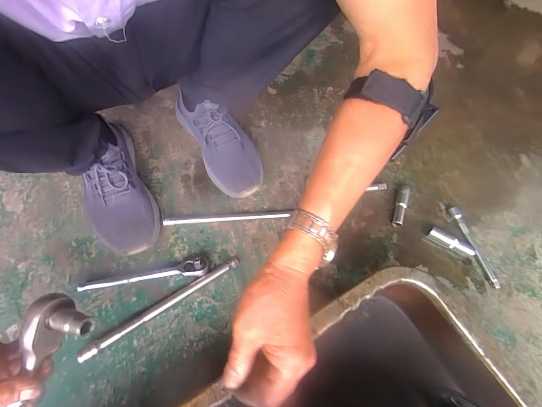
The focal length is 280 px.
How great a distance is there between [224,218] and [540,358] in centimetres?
55.0

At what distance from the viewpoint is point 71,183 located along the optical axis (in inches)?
20.04

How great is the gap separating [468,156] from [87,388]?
0.797m

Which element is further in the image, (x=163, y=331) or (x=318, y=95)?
(x=318, y=95)

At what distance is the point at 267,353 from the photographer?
227mm

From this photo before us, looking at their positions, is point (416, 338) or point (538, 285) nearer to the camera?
point (416, 338)

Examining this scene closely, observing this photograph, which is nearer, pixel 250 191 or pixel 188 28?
pixel 188 28

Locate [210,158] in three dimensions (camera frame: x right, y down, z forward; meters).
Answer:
(-0.107, -0.080, 0.490)

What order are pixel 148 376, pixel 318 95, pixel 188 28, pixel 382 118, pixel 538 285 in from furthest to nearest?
pixel 318 95 → pixel 538 285 → pixel 148 376 → pixel 188 28 → pixel 382 118

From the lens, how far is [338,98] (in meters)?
0.653

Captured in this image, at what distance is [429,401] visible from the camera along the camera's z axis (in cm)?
34.5

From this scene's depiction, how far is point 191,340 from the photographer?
1.361 ft

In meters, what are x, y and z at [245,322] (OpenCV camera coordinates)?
(-0.021, 0.099, 0.230)

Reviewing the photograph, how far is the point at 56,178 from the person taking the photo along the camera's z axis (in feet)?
1.671

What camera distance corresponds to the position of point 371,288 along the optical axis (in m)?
0.357

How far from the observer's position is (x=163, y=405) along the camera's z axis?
0.374m

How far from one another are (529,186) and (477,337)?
0.414 metres

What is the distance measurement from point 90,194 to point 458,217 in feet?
2.122

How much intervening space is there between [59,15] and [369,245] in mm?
499

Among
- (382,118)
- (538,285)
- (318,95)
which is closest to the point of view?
(382,118)

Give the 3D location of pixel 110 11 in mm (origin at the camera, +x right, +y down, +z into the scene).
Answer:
(-135, -162, 234)

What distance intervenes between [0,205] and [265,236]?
0.464m

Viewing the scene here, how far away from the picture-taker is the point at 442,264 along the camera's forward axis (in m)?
0.491
